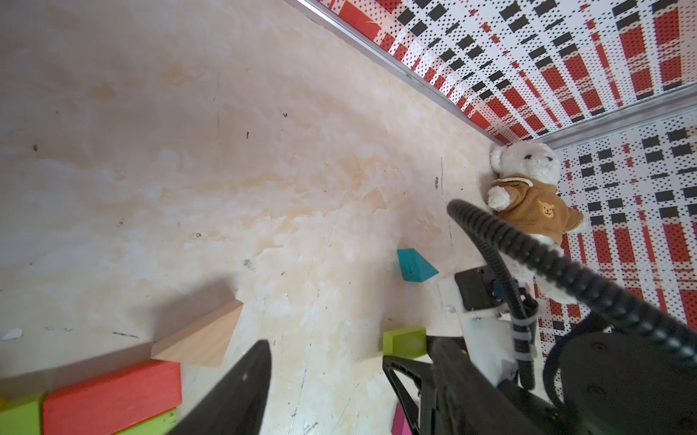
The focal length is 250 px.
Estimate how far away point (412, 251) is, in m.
0.307
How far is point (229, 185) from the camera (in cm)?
21.4
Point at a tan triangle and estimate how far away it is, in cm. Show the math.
Position in the image: (197, 345)
Opposite edges: (193, 323), (216, 366)
Span in pixels = √((216 − 193)² + (366 − 323)²) = 49 px
True span ≈ 3.2 cm
Distance = focal length × true span ÷ span in pixels = 250 × 3.2 ÷ 49 = 16.3 cm
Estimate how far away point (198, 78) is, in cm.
21.2
